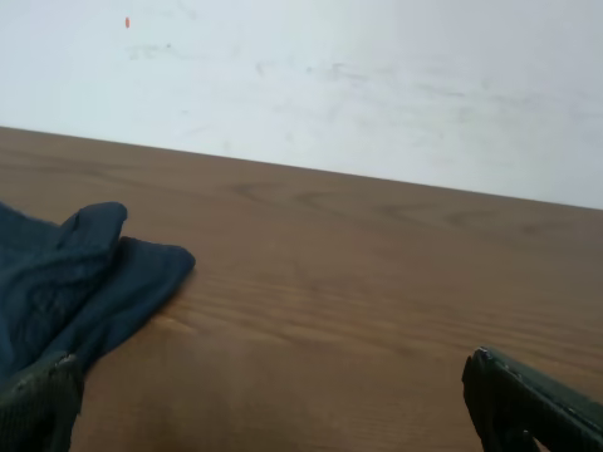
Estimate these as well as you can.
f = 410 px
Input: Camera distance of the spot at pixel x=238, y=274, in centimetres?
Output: 38.0 cm.
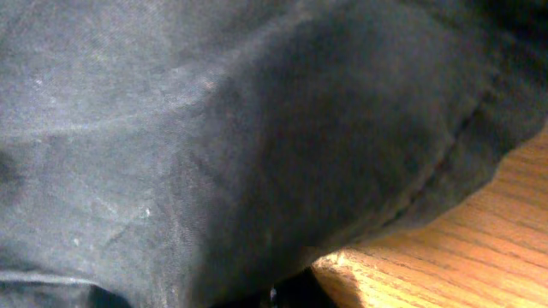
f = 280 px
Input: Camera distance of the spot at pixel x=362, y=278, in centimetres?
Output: 9.2 cm.
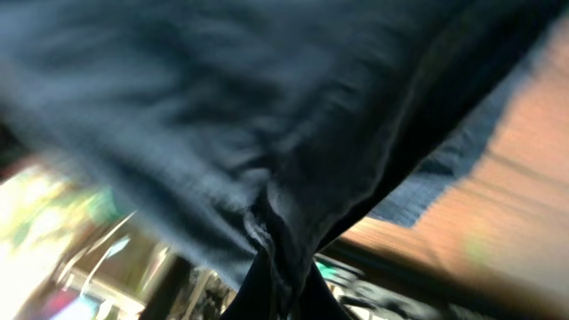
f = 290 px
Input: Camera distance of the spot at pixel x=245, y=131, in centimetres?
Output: 17.6 cm.
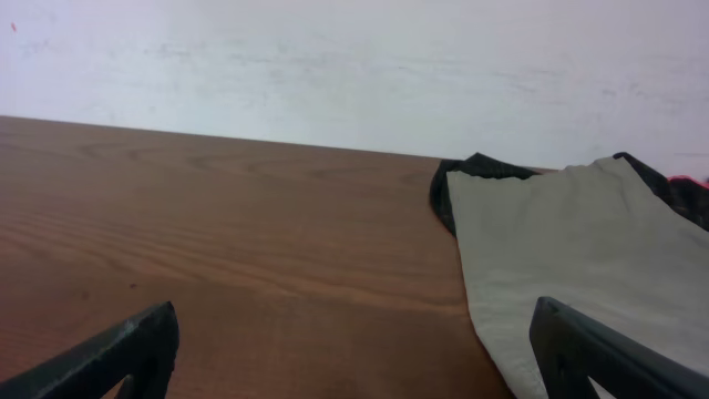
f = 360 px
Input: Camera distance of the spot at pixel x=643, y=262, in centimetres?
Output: 34.7 cm.
